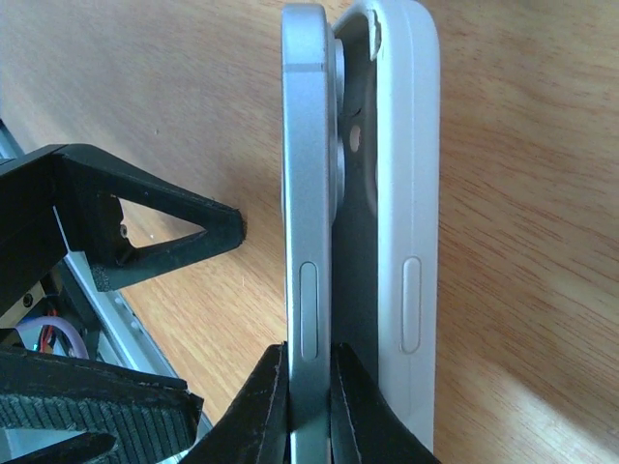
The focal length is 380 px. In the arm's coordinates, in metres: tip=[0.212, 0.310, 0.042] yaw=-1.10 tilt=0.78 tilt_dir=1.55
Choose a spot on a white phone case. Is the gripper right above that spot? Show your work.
White phone case: pixel (406, 193)
Spot straight below the gripper: (386, 323)
Offset right in the picture ≈ 0.029 m
Offset up in the picture ≈ 0.044 m
Picture right, in the arm's axes = (cos(yaw), sin(yaw)) = (cos(-1.10), sin(-1.10)) = (0.454, -0.891)
Picture up, in the arm's axes = (-sin(yaw), cos(yaw)) = (0.891, 0.454)
Move = offset right * picture right + offset up * picture up = 0.029 * (0.454, -0.891) + 0.044 * (0.891, 0.454) = (0.052, -0.006) m
Target = tip + move = (0.212, 0.310) + (0.052, -0.006) = (0.264, 0.304) m
Distance to move = sqrt(0.052^2 + (-0.006)^2) = 0.052 m
Lined up (within 0.02 m)? 0.052 >= 0.02, so no
